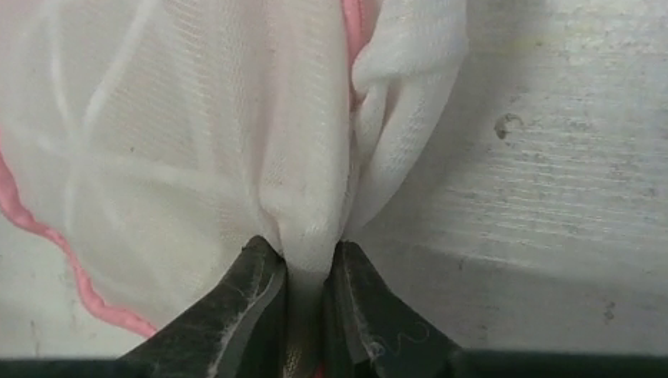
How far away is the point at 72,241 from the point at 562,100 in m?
0.14

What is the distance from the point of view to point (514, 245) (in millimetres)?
142

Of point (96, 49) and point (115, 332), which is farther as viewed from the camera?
point (115, 332)

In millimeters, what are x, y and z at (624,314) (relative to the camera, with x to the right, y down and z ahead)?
(61, 26, 133)

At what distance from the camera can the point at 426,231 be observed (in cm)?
15.3

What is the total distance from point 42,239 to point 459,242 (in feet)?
0.55

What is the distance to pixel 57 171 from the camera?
0.573 ft

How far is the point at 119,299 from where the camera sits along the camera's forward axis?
182 millimetres

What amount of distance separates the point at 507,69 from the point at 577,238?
40 mm

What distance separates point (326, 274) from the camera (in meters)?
0.13

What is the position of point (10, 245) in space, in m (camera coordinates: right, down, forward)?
(-0.131, 0.023, 0.248)

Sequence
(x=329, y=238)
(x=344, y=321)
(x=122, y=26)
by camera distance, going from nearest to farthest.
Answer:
1. (x=344, y=321)
2. (x=329, y=238)
3. (x=122, y=26)

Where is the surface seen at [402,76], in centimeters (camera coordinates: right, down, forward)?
(1.4, -2.3, 12.5)

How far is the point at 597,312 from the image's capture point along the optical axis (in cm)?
13.5

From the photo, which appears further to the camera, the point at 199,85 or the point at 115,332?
the point at 115,332

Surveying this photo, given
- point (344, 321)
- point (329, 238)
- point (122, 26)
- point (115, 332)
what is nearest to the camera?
point (344, 321)

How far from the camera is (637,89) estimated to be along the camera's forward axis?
12.5 centimetres

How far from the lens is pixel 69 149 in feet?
0.56

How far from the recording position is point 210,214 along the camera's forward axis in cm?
14.9

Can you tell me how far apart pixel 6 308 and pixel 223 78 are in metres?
0.18

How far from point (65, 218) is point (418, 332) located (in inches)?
5.04

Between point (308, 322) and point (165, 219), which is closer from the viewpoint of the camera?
point (308, 322)
